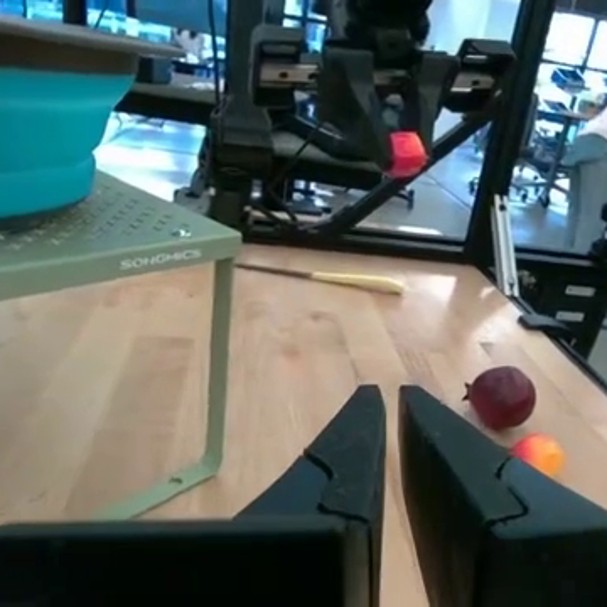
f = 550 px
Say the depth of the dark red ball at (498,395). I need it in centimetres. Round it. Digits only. 41
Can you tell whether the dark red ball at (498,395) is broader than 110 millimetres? No.
